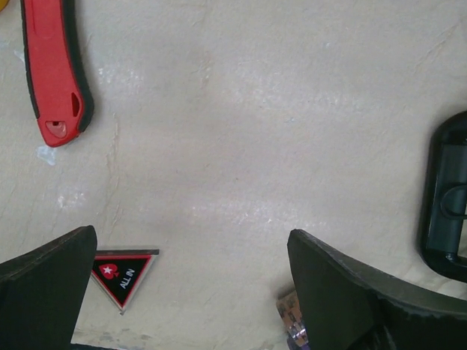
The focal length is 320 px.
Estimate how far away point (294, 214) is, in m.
0.271
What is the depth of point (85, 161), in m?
0.254
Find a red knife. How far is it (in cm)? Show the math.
Pixel: (54, 75)
Edges: (25, 76), (83, 65)
Span in pixels = √((83 − 25)² + (76 − 65)²) = 59 px
Real span ≈ 3.8 cm
Distance = focal length × real span ÷ span in pixels = 320 × 3.8 ÷ 59 = 20.6 cm
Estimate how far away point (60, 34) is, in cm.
20.9
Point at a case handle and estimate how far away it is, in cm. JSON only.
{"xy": [458, 203], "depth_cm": 24.7}
